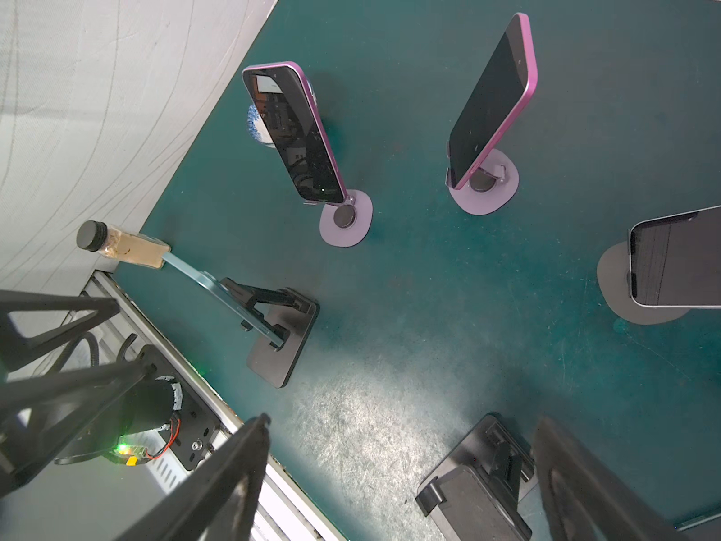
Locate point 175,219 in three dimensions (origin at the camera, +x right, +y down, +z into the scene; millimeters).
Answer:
(-338, -88, 605)

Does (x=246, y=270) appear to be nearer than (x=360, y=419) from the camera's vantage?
No

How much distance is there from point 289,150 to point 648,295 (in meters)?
0.375

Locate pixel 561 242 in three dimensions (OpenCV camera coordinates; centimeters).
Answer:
(23.2, -3.0, 32.4)

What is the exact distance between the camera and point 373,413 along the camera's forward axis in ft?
1.214

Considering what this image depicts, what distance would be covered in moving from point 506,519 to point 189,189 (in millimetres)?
656

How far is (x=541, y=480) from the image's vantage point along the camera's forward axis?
0.309ft

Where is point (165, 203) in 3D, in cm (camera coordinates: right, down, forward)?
(-36.8, -12.1, 62.7)

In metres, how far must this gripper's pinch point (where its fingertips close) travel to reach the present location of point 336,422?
0.321

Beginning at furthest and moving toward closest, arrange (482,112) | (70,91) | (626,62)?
(70,91) → (626,62) → (482,112)

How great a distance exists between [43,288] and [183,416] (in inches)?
14.00

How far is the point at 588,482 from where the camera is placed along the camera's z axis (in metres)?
0.067

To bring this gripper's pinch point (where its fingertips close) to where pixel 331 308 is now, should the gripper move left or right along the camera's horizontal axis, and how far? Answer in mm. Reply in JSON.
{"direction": "left", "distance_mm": 48}

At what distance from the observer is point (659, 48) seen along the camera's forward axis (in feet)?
1.066

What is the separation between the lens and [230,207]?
0.555 m

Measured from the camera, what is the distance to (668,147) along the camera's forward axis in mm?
299

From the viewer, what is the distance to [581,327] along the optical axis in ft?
0.980

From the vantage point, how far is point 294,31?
604 mm

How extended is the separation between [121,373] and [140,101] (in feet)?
1.666

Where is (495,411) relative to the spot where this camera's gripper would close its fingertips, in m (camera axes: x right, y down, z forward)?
(0.135, 0.093, 0.220)

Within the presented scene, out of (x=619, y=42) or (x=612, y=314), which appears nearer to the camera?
(x=612, y=314)

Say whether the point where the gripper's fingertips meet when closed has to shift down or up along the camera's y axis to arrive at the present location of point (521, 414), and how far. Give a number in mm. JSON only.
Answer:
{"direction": "down", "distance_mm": 93}

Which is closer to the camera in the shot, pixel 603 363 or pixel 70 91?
pixel 603 363

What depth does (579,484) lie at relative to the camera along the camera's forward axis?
0.070 m

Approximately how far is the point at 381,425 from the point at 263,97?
14.11 inches

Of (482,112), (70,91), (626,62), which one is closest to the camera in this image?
(482,112)

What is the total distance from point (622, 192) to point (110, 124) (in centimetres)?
75.8
